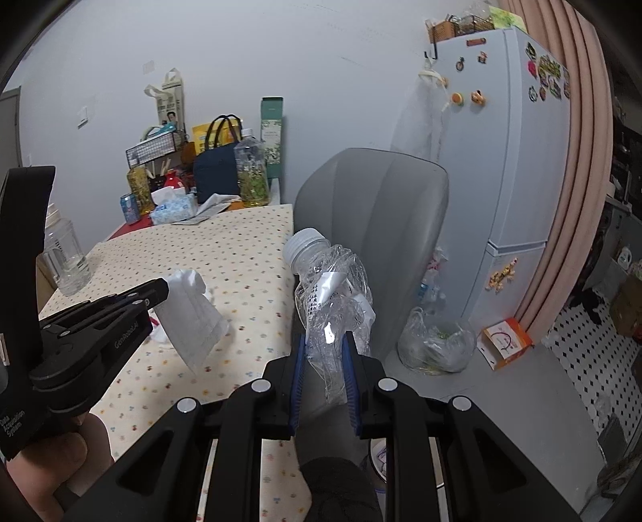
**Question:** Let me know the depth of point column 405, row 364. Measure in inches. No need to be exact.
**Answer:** 41

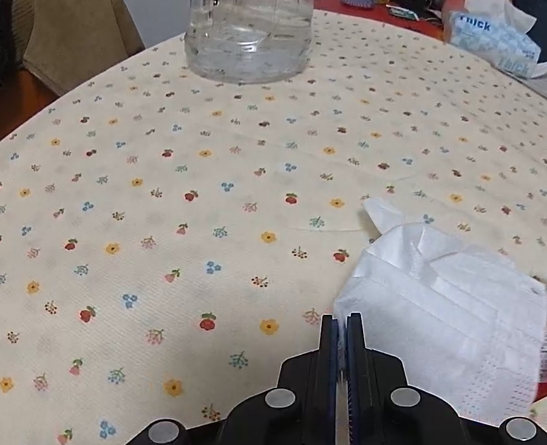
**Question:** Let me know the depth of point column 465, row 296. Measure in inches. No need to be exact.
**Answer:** 5

